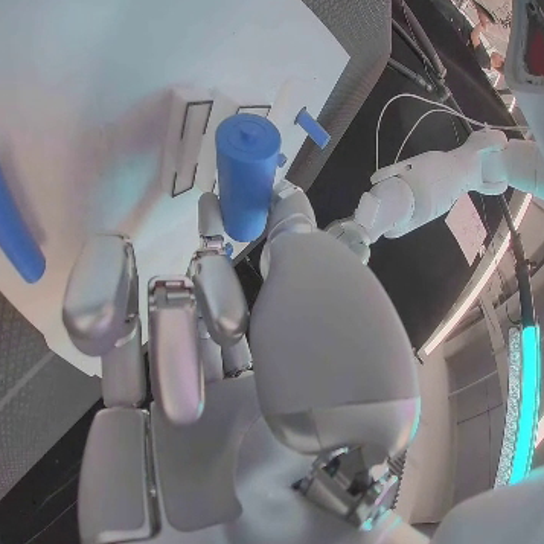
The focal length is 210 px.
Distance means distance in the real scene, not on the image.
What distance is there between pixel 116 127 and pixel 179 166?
43mm

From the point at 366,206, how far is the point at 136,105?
355 mm

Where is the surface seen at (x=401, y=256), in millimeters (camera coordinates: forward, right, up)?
(961, 679, 54)

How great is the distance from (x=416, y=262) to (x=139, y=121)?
47.57 inches

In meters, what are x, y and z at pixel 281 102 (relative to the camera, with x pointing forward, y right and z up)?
(0.171, 0.011, 0.130)

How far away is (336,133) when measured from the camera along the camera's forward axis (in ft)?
1.71

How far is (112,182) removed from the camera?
8.4cm

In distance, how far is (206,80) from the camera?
92 millimetres

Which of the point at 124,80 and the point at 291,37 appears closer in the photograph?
the point at 124,80

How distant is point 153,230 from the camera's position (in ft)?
0.47

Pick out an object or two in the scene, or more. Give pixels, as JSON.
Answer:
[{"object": "blue cylindrical peg", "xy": [244, 177]}]

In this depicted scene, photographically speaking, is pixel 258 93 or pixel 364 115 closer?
pixel 258 93

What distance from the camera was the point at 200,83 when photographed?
9.0 cm

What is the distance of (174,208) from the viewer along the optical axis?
149 mm

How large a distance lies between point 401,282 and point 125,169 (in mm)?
1191

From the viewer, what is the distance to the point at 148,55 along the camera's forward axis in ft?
0.19

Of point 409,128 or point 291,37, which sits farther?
point 409,128

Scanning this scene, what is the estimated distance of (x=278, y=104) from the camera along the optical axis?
168 mm
